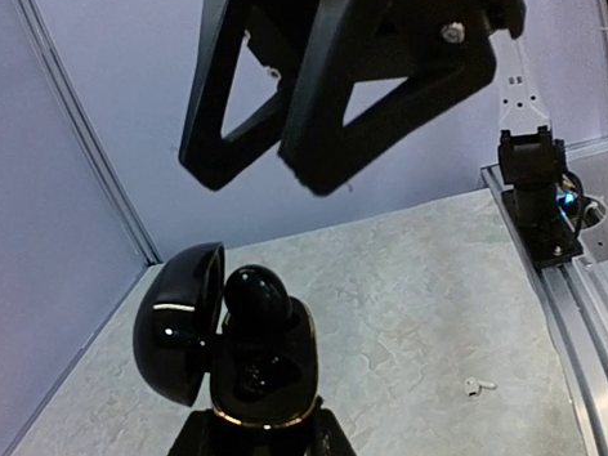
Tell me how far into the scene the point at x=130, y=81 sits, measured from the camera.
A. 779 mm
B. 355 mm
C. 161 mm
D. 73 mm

A

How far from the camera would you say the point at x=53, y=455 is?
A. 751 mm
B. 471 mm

B

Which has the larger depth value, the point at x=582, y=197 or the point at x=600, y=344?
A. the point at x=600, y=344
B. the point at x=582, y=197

B

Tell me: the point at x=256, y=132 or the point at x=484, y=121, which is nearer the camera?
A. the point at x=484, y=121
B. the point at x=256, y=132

B

